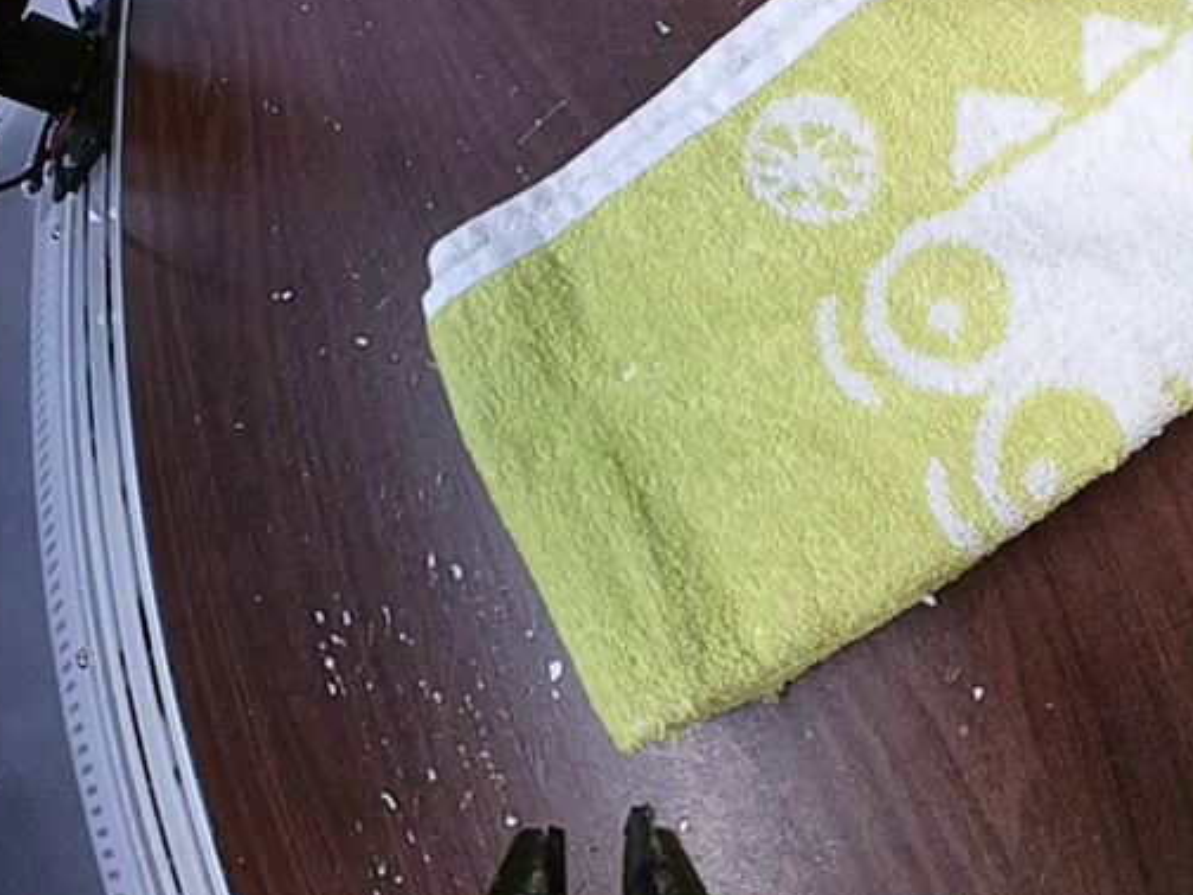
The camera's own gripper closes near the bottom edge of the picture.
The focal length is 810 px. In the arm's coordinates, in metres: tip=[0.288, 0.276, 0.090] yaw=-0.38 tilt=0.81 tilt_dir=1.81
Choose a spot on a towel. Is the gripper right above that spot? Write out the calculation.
Towel: pixel (983, 200)
Where the gripper would land: (784, 759)
Offset right in the picture: about 0.053 m
Offset up in the picture: about 0.106 m
Picture right, in the arm's axes = (cos(yaw), sin(yaw)) = (cos(-0.38), sin(-0.38)) = (0.929, -0.371)
Picture up, in the arm's axes = (-sin(yaw), cos(yaw)) = (0.371, 0.929)
Move = offset right * picture right + offset up * picture up = 0.053 * (0.929, -0.371) + 0.106 * (0.371, 0.929) = (0.089, 0.079) m
New position = tip + move = (0.288, 0.276) + (0.089, 0.079) = (0.377, 0.355) m
Distance to move = sqrt(0.089^2 + 0.079^2) = 0.119 m
Lined up (within 0.02 m)? 0.119 >= 0.02, so no
